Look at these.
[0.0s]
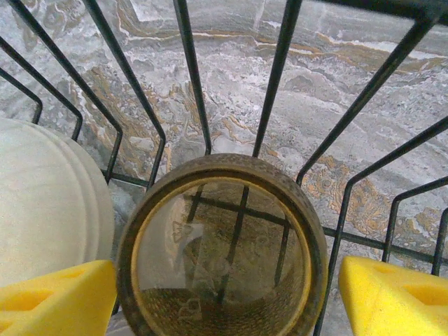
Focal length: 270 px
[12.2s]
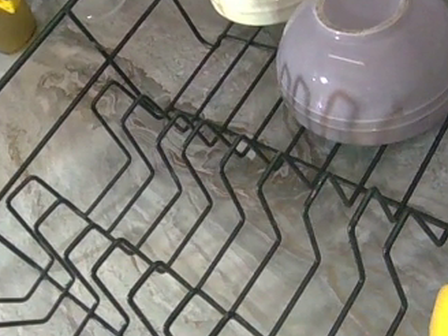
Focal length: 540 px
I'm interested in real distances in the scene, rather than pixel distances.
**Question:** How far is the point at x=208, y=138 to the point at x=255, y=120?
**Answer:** 3.8cm

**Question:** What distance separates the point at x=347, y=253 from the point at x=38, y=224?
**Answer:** 22.6cm

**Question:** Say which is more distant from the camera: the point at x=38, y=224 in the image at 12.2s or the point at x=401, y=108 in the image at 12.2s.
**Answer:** the point at x=38, y=224 in the image at 12.2s

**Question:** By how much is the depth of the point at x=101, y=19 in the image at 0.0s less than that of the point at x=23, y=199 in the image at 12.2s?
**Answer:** 35.1cm

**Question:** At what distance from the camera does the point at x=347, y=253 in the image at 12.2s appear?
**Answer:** 33.5cm

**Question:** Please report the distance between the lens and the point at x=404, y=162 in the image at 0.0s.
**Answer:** 16.2cm

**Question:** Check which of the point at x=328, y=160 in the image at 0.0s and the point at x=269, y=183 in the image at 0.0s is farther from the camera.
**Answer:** the point at x=328, y=160 in the image at 0.0s

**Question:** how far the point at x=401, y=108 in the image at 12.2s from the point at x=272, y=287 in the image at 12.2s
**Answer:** 13.0cm

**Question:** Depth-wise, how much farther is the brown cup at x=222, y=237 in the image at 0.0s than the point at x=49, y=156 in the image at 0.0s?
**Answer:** 4.6cm

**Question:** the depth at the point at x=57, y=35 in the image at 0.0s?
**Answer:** 18.6cm

